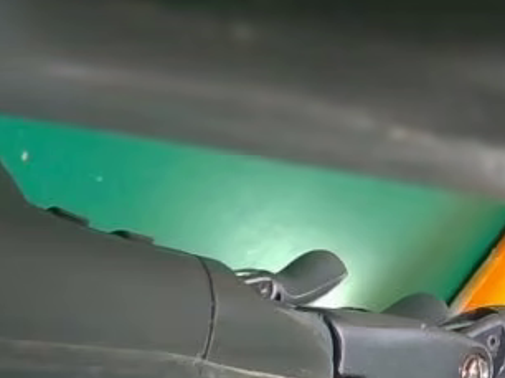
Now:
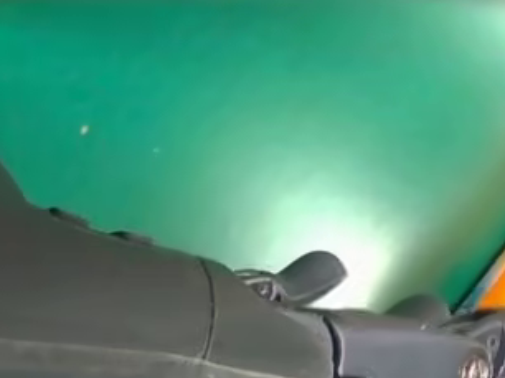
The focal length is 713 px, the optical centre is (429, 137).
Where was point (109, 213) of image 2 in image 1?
hidden
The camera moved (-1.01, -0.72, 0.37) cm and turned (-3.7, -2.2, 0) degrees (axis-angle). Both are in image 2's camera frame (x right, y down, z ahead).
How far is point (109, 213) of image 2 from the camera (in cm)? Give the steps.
Same point in image 1: hidden, so can't triangulate
Depth by eye ~ 27.7 cm
